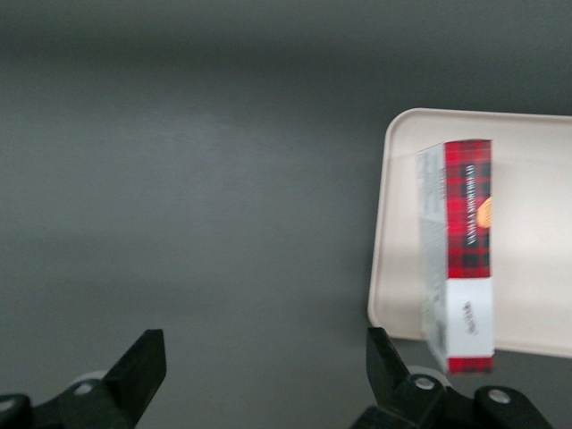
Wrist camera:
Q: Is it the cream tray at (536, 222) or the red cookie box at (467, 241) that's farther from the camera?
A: cream tray
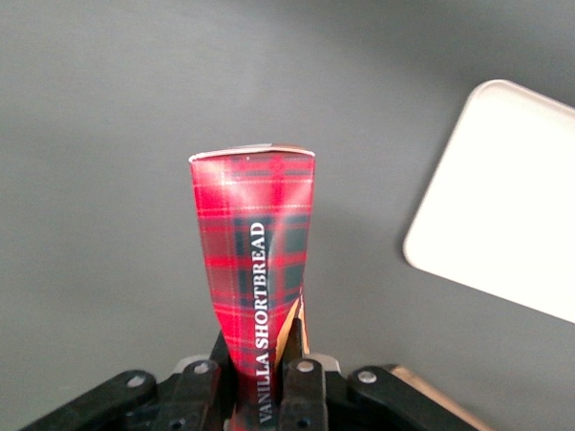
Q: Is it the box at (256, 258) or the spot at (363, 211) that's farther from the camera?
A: spot at (363, 211)
